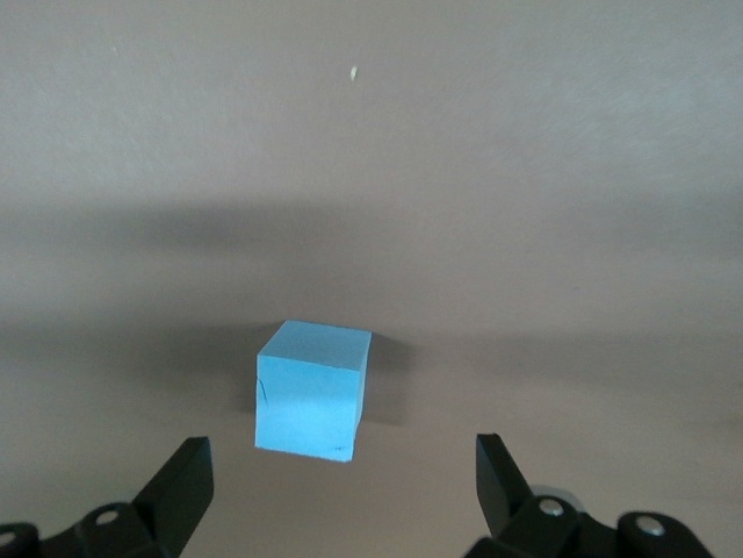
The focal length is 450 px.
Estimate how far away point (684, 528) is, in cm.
9.5
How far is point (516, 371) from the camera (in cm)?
30.1
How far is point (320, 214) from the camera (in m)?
0.286
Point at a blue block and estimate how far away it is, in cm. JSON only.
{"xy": [310, 363], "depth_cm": 24.0}
